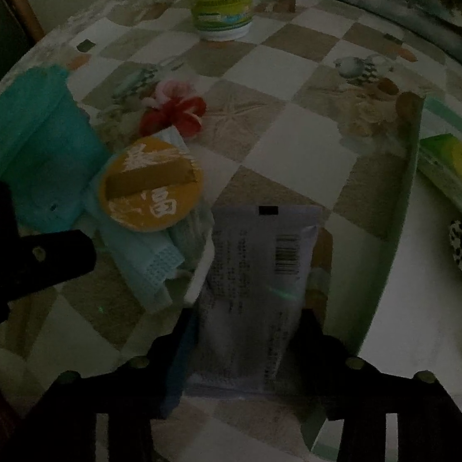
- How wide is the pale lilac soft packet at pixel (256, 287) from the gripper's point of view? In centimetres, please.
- Approximately 4.7 cm.
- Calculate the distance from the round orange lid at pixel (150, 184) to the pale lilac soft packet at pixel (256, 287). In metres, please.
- Looks like 0.069 m.
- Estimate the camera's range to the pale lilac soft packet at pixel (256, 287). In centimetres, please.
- 11.4 cm, roughly.
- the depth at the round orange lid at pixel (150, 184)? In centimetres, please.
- 11.2 cm, roughly.
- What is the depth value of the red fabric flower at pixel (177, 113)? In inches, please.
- Depth: 5.7 in.
